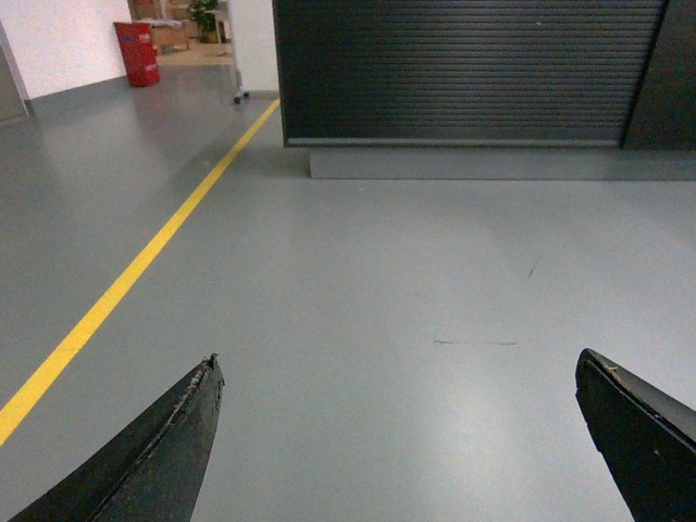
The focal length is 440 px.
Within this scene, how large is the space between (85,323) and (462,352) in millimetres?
968

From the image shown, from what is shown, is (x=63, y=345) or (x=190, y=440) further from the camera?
(x=63, y=345)

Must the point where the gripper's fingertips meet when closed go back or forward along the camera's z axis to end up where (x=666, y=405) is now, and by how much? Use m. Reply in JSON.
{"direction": "back", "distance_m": 0.023}

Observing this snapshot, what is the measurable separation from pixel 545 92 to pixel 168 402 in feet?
5.897

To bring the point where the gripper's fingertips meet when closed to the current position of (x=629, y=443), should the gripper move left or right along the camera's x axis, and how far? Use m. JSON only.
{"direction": "right", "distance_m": 0.042}

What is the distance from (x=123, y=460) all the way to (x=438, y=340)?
1009mm

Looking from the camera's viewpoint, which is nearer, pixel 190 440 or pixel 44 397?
pixel 190 440

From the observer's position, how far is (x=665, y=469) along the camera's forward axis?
0.074 metres

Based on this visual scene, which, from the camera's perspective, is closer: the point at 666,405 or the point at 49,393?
the point at 666,405

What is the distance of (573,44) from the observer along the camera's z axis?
1.500 metres

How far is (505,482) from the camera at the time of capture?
0.731 metres

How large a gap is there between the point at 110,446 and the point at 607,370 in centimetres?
9.4

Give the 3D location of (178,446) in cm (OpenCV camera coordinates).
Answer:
(-3.3, 3.3, 8.1)

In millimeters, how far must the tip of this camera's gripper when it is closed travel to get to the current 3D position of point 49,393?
1070

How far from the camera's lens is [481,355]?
1008 millimetres

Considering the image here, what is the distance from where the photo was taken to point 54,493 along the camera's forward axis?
0.065 metres

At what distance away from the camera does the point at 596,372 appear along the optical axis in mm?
92

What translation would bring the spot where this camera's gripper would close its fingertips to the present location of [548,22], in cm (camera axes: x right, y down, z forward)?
(63.2, -86.6, 136.7)

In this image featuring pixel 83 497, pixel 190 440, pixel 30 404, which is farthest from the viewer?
pixel 30 404

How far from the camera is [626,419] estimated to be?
0.082 m

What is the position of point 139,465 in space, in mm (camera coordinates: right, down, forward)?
(-35, 31, 69)

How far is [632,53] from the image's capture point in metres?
1.509

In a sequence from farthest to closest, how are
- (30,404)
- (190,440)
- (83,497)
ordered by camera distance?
(30,404), (190,440), (83,497)

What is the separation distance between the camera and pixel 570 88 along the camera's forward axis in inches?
62.01

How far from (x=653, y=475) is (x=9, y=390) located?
1167 millimetres

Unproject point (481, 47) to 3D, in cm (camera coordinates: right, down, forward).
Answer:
(42.7, -78.5, 152.0)
